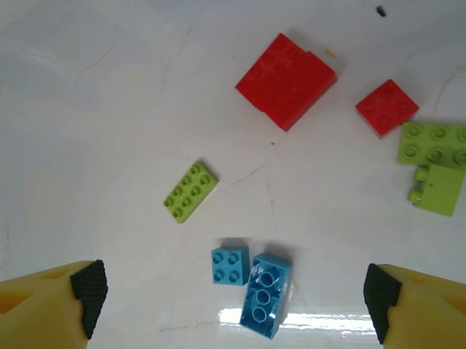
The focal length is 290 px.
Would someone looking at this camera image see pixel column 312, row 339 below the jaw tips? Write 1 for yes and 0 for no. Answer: 1.
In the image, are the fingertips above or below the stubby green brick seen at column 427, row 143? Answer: The fingertips appear below the stubby green brick seen at column 427, row 143 in the image.
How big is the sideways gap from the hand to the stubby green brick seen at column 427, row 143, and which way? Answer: The arm's lateral step to align the jaws with the stubby green brick seen at column 427, row 143 is 14.2 centimeters right.
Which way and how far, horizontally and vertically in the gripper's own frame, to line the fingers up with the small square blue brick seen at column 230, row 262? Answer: To center the small square blue brick seen at column 230, row 262 on the tool axis, the gripper moves 0.4 centimeters left and 12.0 centimeters down.
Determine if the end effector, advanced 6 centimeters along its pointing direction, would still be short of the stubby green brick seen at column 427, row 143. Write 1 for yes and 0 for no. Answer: 1
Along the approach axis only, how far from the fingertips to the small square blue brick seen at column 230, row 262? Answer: Moving straight along its axis, the tool tip reaches the level of the small square blue brick seen at column 230, row 262 after 13.2 centimeters.
